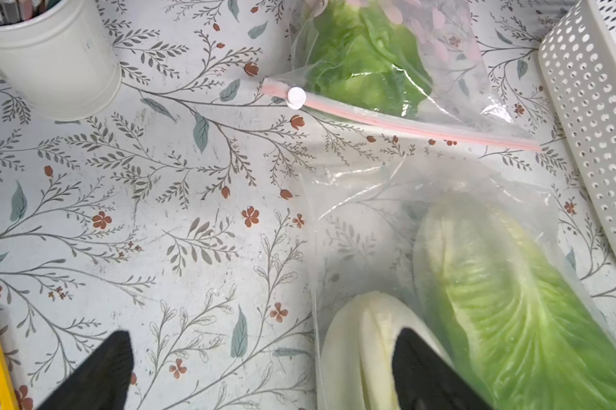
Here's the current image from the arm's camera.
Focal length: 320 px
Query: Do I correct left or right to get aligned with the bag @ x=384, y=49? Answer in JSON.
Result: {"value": "right"}
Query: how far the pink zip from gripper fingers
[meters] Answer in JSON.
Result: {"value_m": 0.208}
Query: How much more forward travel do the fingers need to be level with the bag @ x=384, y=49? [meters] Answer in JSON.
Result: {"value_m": 0.215}
